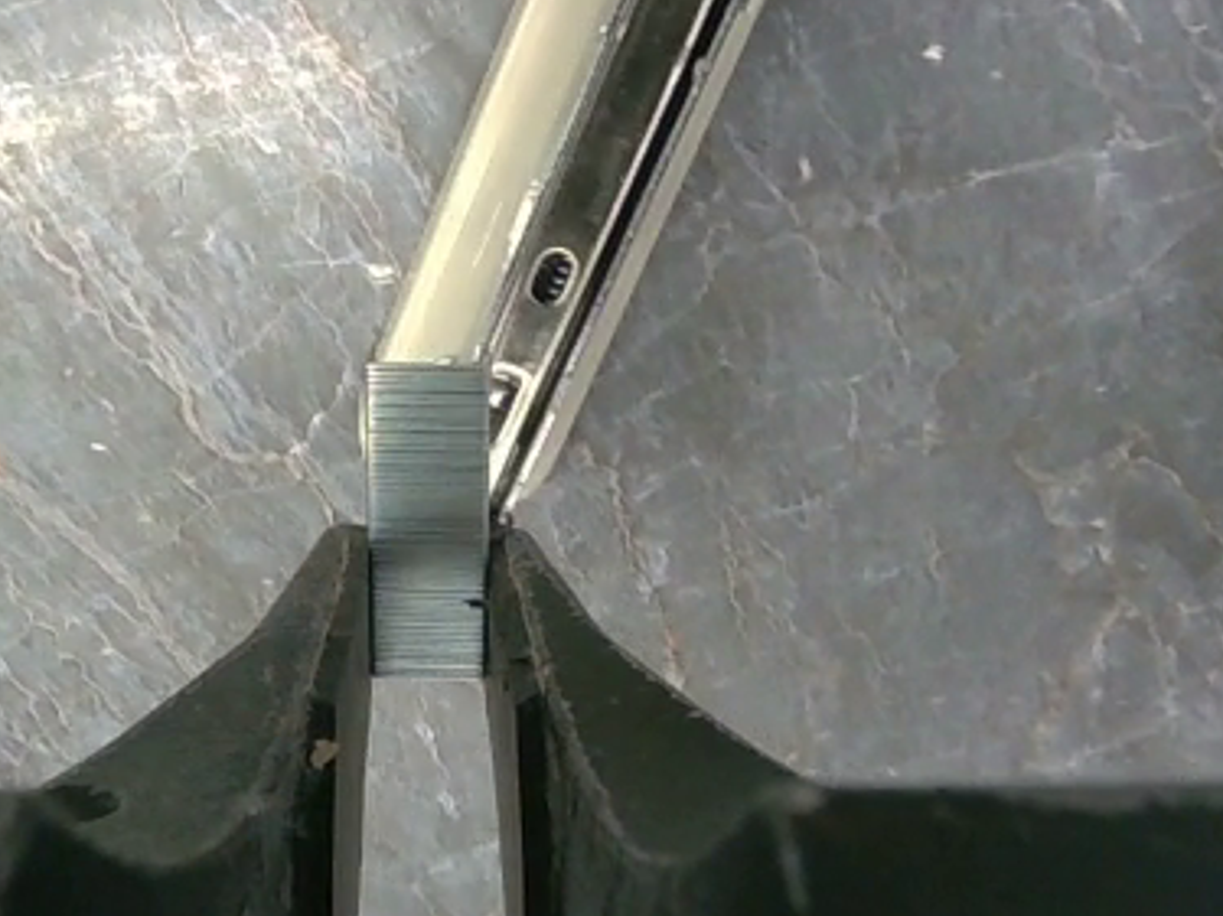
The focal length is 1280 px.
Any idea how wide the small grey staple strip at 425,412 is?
0.5in
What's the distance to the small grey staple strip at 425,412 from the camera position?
5.2in
